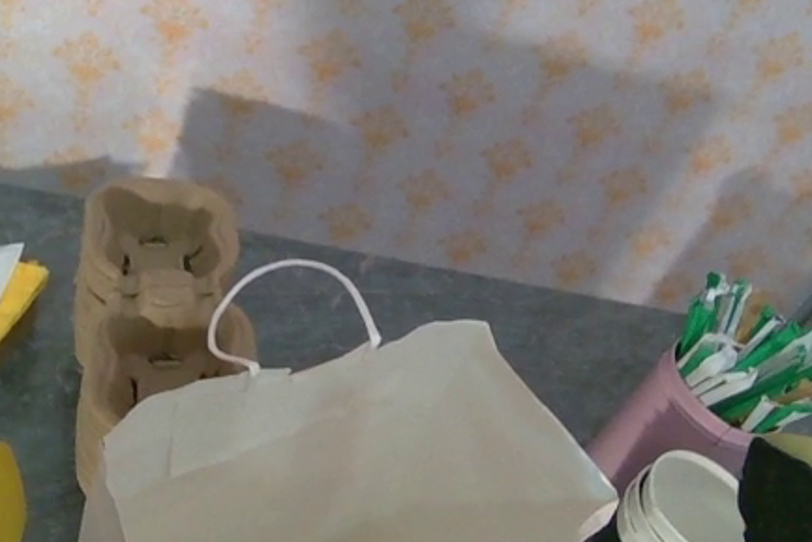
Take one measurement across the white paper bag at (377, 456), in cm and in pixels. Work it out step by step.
True size ≈ 21.6 cm
Edge pixels: (105, 456), (586, 456)
Apparent size = 586 - 105 = 481 px
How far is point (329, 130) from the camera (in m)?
0.74
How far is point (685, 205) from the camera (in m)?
0.84
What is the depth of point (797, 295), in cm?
94.8
